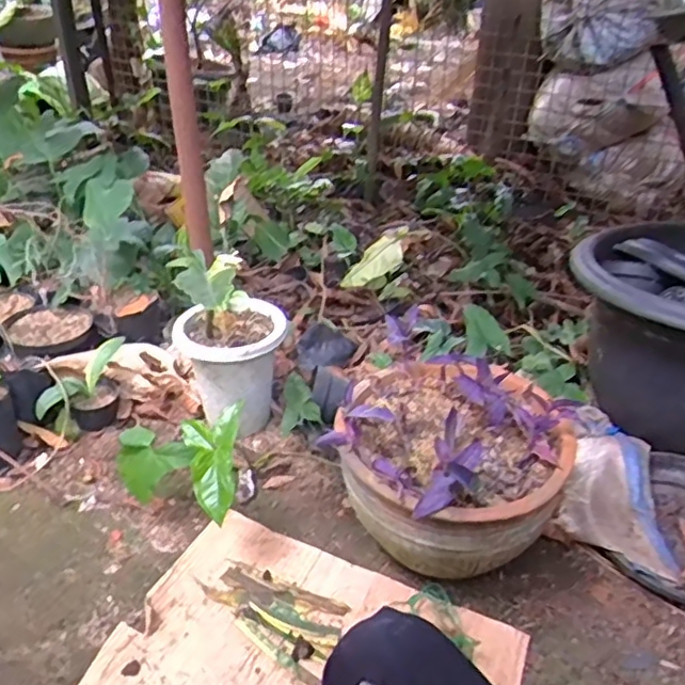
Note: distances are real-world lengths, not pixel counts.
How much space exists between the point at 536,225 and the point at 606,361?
0.91m

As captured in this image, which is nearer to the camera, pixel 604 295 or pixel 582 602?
pixel 582 602

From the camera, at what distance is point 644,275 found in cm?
110.0

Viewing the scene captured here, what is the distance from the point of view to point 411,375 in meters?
1.05

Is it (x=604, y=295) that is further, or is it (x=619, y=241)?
(x=619, y=241)

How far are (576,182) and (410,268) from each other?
0.62 m

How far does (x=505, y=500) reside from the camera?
2.737 feet

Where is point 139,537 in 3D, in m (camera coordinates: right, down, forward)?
(-0.332, 0.318, 1.043)

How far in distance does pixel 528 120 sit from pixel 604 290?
3.774ft

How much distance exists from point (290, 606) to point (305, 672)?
3.55 inches

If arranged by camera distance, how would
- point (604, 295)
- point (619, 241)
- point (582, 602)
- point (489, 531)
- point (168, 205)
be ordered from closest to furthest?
point (489, 531)
point (582, 602)
point (604, 295)
point (619, 241)
point (168, 205)

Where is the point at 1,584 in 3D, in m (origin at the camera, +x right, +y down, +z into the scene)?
(-0.498, 0.353, 0.932)

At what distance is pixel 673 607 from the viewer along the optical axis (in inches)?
35.69

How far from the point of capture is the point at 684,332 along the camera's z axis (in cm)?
96.6

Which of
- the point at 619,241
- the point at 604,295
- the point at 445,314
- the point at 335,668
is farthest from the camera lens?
the point at 445,314

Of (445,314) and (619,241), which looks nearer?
(619,241)

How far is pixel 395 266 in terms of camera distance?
1724mm

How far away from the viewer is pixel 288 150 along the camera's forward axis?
266.0cm

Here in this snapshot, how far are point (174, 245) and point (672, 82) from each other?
135.0cm

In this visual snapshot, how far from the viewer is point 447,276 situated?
1.68 metres

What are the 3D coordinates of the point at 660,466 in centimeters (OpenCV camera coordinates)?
(55.5, 21.7, 111.1)

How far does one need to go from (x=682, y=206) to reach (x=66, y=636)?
189.4cm

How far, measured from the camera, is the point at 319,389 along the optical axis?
1.19 meters
